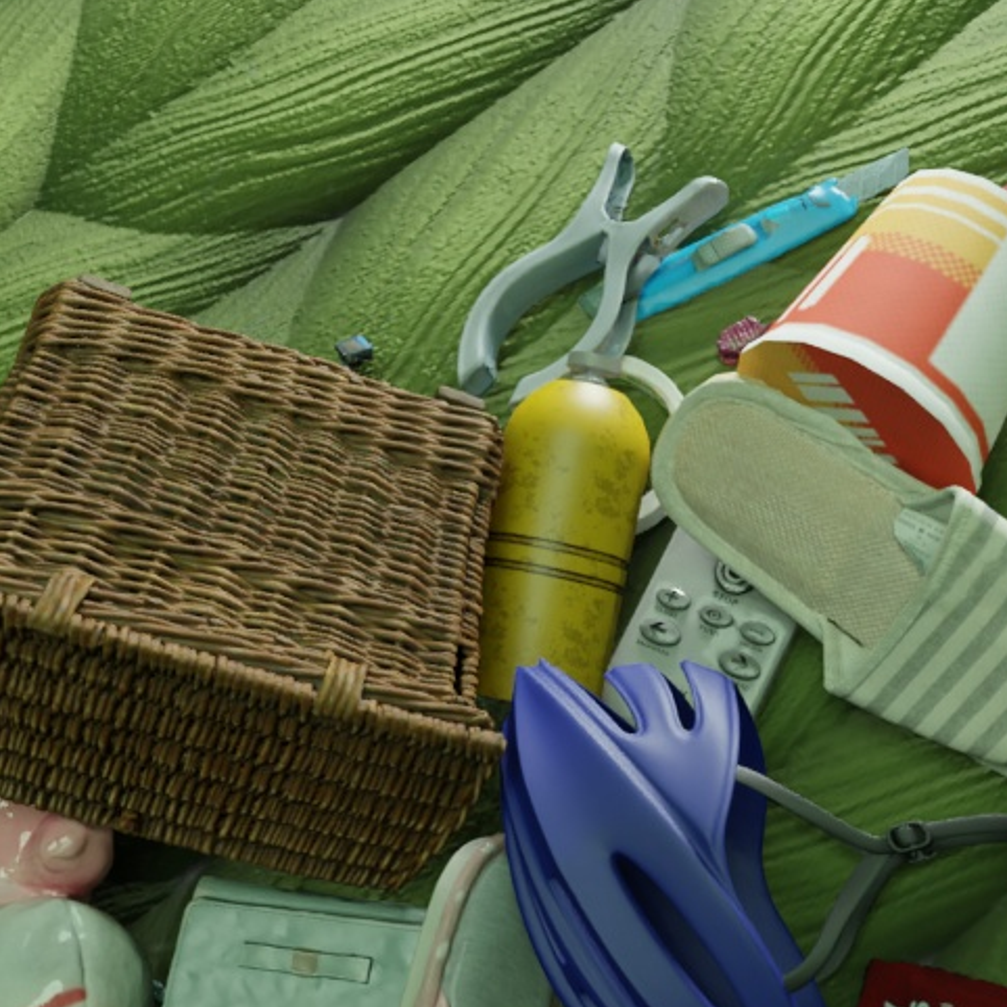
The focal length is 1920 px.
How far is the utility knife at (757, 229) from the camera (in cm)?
97.2
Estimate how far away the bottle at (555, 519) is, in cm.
88.6
